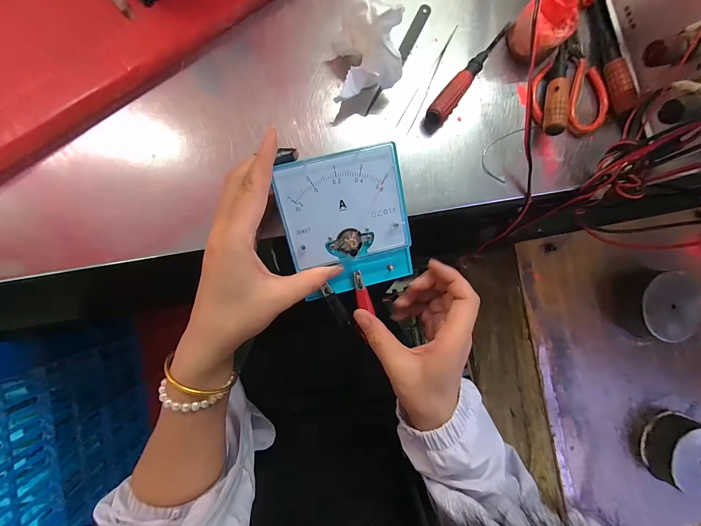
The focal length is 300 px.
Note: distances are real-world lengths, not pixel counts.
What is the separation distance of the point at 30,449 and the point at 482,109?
67.3 centimetres

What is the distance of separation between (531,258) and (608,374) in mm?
201

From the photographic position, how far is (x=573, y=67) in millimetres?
303

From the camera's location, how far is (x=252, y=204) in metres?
0.204

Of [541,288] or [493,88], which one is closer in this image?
[493,88]

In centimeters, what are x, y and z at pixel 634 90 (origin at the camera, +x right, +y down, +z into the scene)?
(27.1, -16.5, 28.6)

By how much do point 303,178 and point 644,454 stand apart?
0.591 meters

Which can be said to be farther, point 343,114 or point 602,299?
point 602,299

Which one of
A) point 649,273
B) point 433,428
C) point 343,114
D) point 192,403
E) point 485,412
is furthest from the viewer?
point 649,273

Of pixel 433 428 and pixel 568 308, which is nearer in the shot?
pixel 433 428

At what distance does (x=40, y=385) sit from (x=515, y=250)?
673 mm

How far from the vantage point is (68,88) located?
24.8cm

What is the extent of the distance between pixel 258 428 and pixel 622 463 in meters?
0.506

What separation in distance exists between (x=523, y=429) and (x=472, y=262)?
0.275 metres

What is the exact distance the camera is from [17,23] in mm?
250

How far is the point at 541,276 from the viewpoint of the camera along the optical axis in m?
0.417

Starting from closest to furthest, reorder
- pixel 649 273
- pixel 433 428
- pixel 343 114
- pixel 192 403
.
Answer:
pixel 192 403 → pixel 433 428 → pixel 343 114 → pixel 649 273

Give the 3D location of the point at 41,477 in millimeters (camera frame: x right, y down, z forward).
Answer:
(-404, 280, 392)

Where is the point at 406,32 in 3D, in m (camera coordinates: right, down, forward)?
(0.054, -0.221, 0.288)

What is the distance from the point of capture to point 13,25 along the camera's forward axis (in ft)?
0.821

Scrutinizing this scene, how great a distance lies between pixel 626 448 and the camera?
42.3cm

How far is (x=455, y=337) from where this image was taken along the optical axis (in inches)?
9.40

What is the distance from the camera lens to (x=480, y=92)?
0.972 feet
